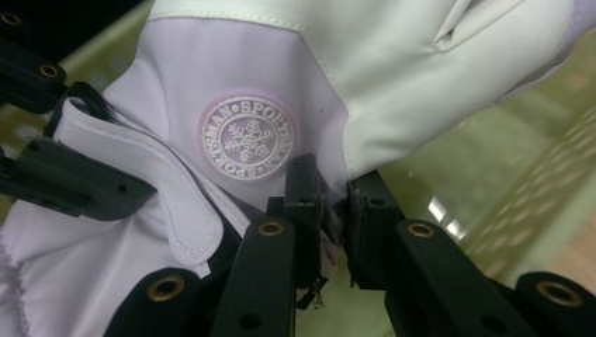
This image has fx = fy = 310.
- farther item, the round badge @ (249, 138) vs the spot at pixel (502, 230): spot at pixel (502, 230)
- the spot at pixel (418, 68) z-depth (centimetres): 8
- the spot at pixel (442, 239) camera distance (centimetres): 7
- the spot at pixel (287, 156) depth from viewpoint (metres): 0.09
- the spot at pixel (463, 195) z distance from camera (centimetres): 18
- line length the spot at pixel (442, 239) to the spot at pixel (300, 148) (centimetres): 5
